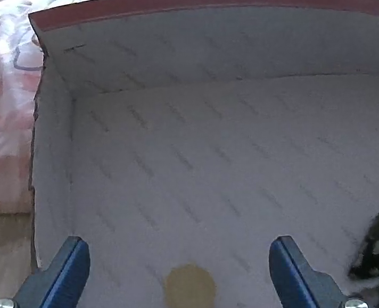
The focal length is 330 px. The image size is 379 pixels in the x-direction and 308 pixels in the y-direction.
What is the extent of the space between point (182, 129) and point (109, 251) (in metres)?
0.10

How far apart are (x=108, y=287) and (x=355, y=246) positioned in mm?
163

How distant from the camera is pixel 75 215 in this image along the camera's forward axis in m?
0.20

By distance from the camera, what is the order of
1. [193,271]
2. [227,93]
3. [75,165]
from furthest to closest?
[227,93] > [75,165] > [193,271]

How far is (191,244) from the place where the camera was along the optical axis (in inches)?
7.72

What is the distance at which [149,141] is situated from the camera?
0.22m

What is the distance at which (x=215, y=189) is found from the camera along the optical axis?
0.21 m

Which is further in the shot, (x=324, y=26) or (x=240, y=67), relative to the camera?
(x=240, y=67)

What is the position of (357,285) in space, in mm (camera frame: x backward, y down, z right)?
(-177, 84, 109)

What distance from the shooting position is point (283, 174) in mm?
215

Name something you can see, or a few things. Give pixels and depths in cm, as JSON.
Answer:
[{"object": "yellow disc", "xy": [189, 288], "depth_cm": 17.6}, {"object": "large open cardboard box", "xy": [224, 139], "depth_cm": 22.4}]

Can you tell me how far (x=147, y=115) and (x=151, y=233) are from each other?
3.28 inches

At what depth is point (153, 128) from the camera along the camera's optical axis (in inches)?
8.91

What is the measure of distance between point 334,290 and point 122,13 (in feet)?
0.54

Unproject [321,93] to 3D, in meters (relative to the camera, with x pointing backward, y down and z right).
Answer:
(-0.241, -0.048, 0.104)

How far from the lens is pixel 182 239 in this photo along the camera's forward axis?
0.20 m

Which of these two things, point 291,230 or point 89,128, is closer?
point 291,230

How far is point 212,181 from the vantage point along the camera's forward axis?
0.696ft
